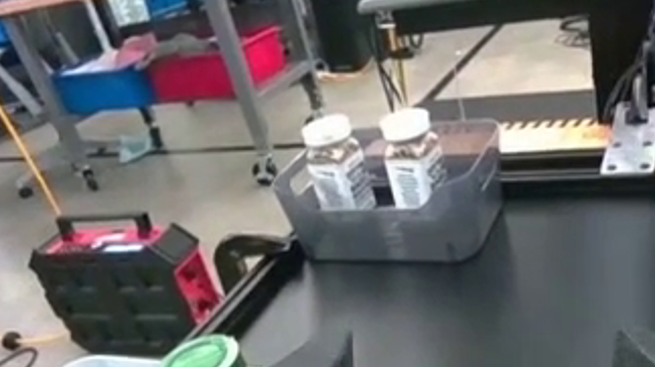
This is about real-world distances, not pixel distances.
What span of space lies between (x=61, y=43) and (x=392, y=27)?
10.357 feet

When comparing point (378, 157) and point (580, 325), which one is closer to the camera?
point (580, 325)

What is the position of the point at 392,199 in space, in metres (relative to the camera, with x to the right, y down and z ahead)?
(0.071, 0.018, 0.706)

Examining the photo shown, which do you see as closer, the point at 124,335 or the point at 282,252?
the point at 282,252

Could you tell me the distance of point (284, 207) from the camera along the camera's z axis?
2.059 feet

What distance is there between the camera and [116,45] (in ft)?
13.190

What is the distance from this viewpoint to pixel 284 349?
1.721 feet

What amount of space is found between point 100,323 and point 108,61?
185.4 centimetres

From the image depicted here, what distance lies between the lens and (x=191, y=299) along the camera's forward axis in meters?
1.978

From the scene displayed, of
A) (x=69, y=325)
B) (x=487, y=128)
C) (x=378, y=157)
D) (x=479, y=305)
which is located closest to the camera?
(x=479, y=305)

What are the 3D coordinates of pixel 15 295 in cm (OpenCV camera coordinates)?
(-128.6, 47.3, 291.7)

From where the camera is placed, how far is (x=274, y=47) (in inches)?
136.69

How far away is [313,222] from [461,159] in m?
0.163

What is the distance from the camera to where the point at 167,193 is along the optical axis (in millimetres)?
3508

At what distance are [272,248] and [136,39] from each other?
3.384 meters

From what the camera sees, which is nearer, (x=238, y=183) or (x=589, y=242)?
(x=589, y=242)

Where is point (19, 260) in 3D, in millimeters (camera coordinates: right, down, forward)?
(-1400, 364, 3231)

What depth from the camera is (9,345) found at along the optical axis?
251.0 centimetres

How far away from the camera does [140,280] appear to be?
1.990 metres

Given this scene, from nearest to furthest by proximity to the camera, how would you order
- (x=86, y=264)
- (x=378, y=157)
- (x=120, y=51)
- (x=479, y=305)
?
(x=479, y=305) → (x=378, y=157) → (x=86, y=264) → (x=120, y=51)

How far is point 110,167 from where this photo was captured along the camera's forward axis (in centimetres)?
410.1

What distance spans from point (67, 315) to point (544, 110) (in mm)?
2233

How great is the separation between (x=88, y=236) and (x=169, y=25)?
1.969m
